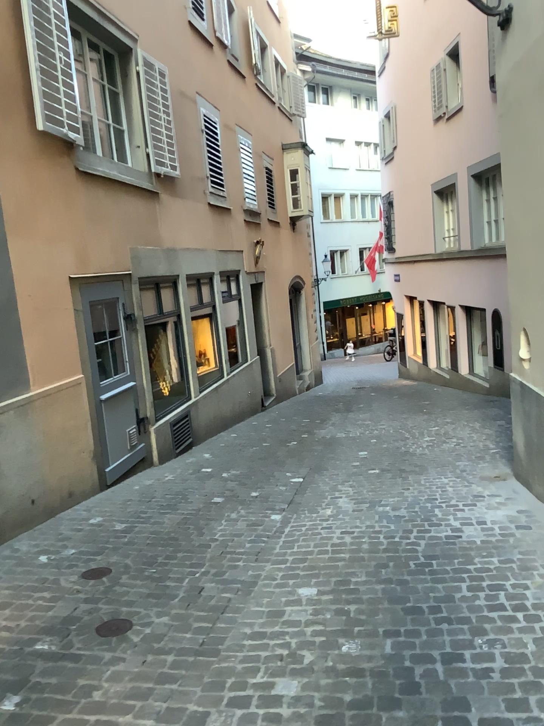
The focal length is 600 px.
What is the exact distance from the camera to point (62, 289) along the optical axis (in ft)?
16.2

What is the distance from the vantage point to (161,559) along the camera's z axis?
12.6ft

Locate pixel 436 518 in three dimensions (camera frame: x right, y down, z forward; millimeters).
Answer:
(1139, 1127, 4137)

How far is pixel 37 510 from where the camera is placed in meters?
4.60

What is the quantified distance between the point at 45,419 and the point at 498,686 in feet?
12.2

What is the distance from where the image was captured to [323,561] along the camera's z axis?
3.60m

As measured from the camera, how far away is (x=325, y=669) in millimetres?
2438

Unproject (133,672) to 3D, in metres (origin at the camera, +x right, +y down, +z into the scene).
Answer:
(-0.58, 1.34, 2.55)

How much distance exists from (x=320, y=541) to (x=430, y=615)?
1.24 meters

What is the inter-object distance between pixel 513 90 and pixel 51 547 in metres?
4.45

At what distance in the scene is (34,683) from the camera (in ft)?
8.24

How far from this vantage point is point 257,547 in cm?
395

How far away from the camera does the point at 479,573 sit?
3201mm

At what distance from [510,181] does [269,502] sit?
122 inches

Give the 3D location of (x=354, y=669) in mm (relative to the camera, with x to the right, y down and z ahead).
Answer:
(335, 1261, 2416)

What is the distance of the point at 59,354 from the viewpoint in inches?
194

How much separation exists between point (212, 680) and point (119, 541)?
193cm
